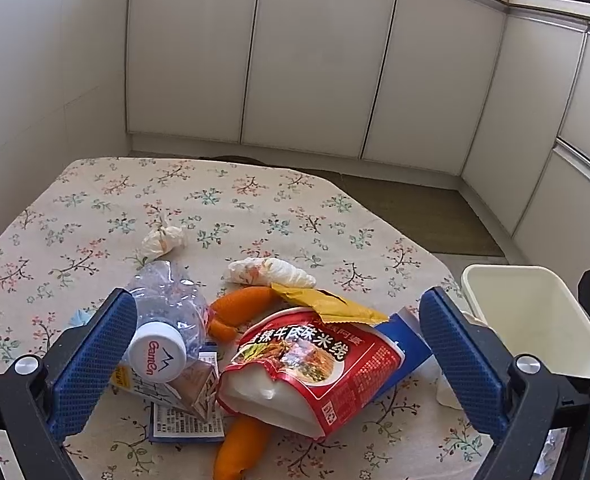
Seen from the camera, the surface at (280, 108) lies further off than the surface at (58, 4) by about 55.7 cm.
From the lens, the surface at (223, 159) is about 116.4 cm away.
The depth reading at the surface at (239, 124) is 107.1 cm.
